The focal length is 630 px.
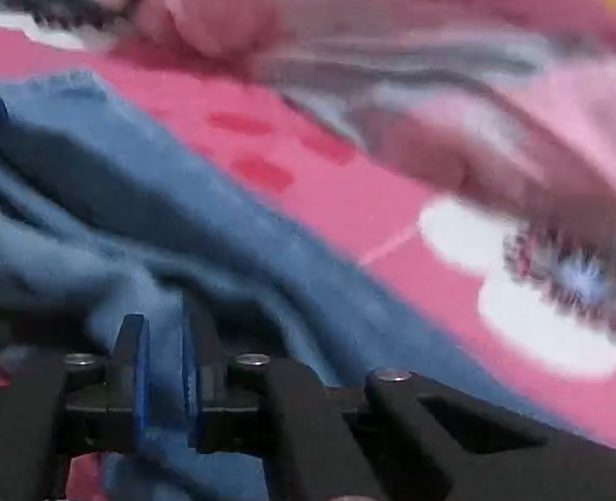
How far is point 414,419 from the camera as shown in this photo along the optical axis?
0.082 m

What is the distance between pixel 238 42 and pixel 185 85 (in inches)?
3.15

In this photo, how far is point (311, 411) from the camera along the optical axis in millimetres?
84

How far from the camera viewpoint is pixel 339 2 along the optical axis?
1.701ft

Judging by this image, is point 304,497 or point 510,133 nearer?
point 304,497

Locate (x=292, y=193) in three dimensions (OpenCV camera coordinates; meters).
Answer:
(-0.010, -0.037, 0.421)

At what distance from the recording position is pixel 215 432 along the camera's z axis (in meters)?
0.095

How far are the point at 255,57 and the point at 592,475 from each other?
0.547 meters

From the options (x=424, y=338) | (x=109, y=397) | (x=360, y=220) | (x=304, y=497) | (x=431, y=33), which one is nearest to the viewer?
(x=304, y=497)

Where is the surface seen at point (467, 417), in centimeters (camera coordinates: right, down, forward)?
(2.3, 2.3, 8.5)

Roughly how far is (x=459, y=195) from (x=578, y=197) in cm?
9.7

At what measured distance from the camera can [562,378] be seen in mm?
320

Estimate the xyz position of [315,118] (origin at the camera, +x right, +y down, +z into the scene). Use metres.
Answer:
(0.008, -0.112, 0.539)

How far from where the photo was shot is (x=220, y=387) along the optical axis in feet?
0.329

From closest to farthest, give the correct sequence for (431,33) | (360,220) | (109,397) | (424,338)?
1. (109,397)
2. (424,338)
3. (360,220)
4. (431,33)

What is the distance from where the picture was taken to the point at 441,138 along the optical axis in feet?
1.590

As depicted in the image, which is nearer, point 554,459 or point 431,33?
point 554,459

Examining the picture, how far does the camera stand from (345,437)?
0.076 meters

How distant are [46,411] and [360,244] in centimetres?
32.1

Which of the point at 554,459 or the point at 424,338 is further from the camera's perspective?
the point at 424,338

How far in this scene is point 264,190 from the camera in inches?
16.31

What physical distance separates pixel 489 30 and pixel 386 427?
0.483 metres

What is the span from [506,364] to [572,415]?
46 millimetres
